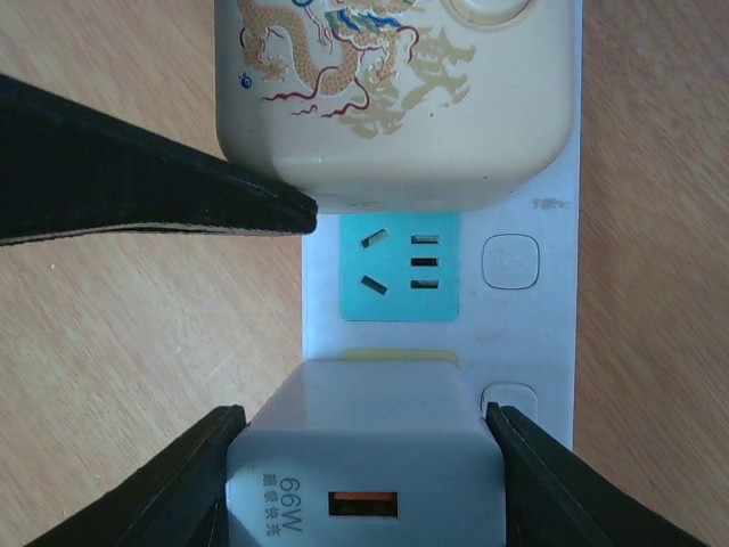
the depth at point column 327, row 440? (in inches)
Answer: Roughly 3.1 in.
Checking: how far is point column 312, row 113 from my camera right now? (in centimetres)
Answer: Roughly 6.8 cm.
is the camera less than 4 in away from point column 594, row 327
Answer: No.
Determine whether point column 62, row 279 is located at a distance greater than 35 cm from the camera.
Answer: No.
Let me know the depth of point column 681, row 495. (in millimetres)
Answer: Roughly 149 mm.
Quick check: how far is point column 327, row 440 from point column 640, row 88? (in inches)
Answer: Roughly 5.8 in.
